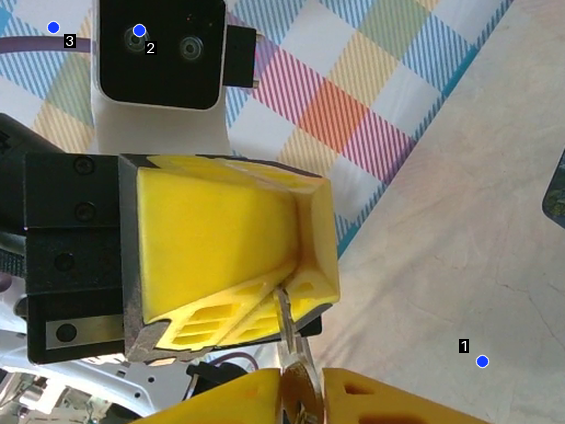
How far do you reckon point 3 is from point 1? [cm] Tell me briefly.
roughly 69.6 cm
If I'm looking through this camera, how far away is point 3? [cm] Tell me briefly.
64.0 cm.
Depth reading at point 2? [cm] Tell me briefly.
It's about 14.7 cm away.
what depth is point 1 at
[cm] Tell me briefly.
Estimated at 31.1 cm.
